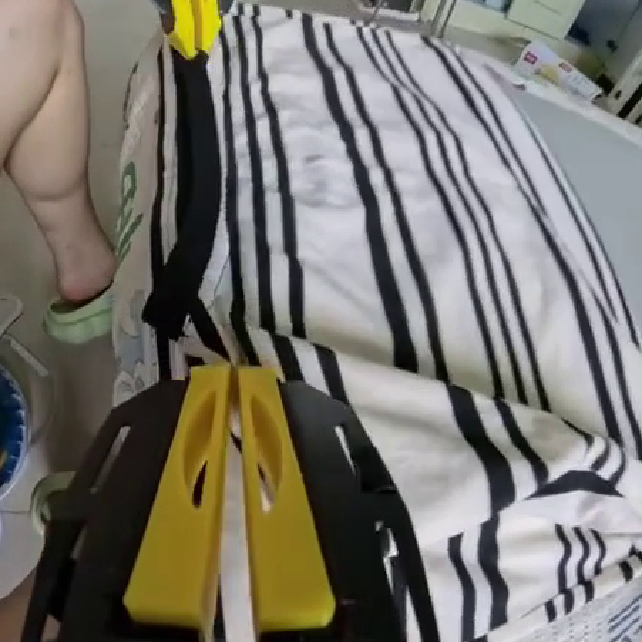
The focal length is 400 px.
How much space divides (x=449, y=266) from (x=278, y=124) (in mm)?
188

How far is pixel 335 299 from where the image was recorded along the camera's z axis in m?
0.266

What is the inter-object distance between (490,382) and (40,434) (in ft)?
2.740

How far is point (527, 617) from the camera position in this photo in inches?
8.32

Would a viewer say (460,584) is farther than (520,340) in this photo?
No

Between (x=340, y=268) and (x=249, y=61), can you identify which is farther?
(x=249, y=61)

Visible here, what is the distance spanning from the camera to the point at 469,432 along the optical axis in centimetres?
23.1

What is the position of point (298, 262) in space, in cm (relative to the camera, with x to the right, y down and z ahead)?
(-1.5, -4.0, 27.3)

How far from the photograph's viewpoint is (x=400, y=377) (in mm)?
237

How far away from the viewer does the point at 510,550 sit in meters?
0.219

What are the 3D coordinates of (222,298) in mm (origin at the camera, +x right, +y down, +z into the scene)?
(-63, -16, 256)

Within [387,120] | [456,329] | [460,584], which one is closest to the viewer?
[460,584]

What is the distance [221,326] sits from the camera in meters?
0.244

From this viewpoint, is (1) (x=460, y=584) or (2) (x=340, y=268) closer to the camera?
(1) (x=460, y=584)

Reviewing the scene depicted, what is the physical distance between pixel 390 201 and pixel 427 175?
5.7 centimetres

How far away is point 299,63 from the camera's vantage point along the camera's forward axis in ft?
1.285

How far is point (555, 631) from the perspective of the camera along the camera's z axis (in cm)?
21.0

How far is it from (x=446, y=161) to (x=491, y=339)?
178mm

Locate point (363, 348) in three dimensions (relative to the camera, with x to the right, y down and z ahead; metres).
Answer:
(0.027, 0.017, 0.254)

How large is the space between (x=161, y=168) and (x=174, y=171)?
26 millimetres

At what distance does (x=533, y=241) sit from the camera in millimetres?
341

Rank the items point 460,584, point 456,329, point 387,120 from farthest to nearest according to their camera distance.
1. point 387,120
2. point 456,329
3. point 460,584

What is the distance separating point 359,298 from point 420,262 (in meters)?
0.061
